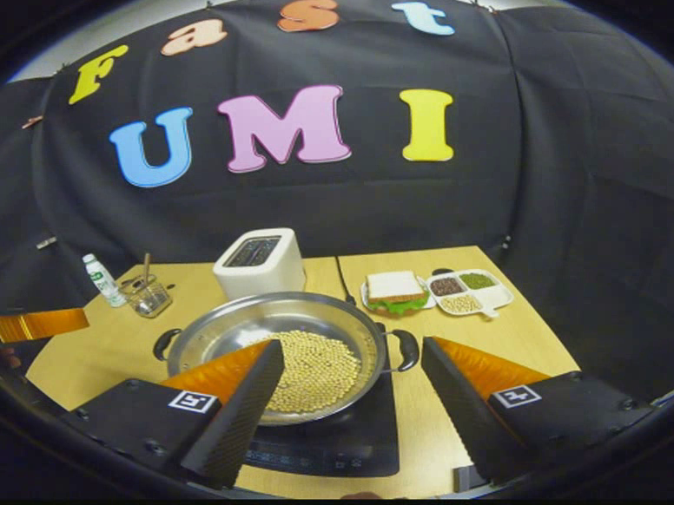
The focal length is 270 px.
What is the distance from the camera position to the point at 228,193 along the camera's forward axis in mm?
675

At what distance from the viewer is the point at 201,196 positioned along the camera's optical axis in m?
0.674

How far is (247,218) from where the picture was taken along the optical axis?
72.1cm

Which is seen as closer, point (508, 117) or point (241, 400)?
point (241, 400)

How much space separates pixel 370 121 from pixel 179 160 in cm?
54.7

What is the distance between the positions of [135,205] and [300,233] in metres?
0.597

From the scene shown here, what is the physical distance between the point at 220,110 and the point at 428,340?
730 mm

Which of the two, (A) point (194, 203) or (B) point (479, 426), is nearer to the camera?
(B) point (479, 426)

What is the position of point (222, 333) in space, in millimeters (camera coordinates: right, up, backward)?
(-177, -140, -357)

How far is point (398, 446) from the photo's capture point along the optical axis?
0.642 feet

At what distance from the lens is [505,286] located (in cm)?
44.9

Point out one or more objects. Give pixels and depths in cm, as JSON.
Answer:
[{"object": "divided dish", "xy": [471, 291], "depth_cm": 46.3}, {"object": "sandwich plate", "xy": [395, 291], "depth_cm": 44.2}, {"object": "pot", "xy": [243, 331], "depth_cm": 37.0}]

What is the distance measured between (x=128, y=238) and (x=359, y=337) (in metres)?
0.904

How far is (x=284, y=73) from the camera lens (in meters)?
0.500

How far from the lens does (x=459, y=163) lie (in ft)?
2.125

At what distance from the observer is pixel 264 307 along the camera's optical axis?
1.281ft

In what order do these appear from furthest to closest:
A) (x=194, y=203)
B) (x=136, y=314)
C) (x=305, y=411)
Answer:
(x=194, y=203) > (x=136, y=314) > (x=305, y=411)

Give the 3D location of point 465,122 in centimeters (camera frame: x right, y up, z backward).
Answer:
(35.6, 41.7, -57.8)
